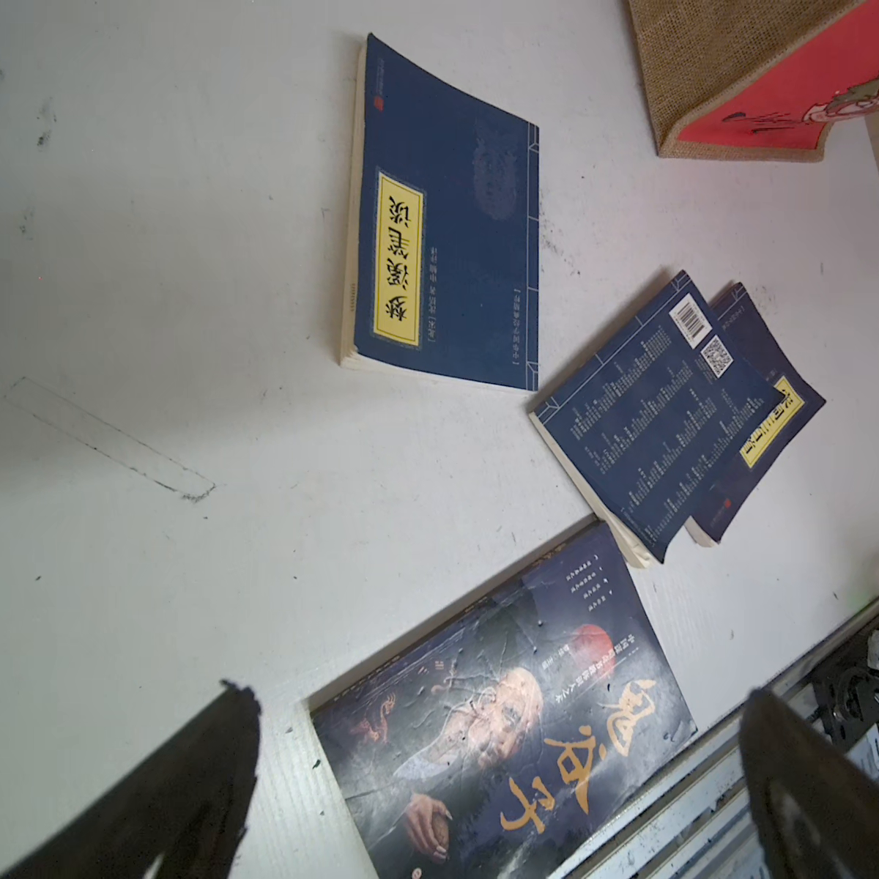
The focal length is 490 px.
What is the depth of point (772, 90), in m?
0.364
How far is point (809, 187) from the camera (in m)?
0.517
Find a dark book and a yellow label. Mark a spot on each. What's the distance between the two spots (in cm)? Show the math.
Dark book: at (490, 743), depth ≈ 28.2 cm
Yellow label: at (397, 203), depth ≈ 29.4 cm
Offset in the image plane ≈ 30.2 cm
Depth offset = 29.4 - 28.2 = 1.2 cm
Straight-line distance = √(offset in the image plane² + depth offset²) = √(30.2² + 1.2²) = 30.2 cm
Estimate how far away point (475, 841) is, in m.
0.271
